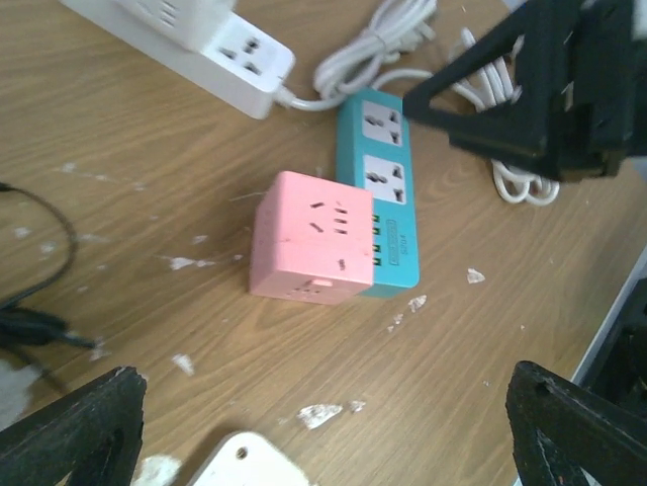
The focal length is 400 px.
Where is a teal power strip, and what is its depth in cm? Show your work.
Location: (374, 149)
Edges: (368, 89), (384, 297)
Size in pixels = sqrt((384 - 368)**2 + (297 - 89)**2) = 209 px
True size ~ 16.0 cm
Distance = focal length * true size / size in pixels = 400 * 16.0 / 209 = 30.6 cm
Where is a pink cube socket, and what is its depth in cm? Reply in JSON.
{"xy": [313, 225], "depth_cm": 21.6}
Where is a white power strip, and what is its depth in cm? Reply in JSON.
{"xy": [241, 65], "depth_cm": 26.8}
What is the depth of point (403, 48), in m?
0.37
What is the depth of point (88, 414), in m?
0.07
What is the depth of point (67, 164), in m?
0.23
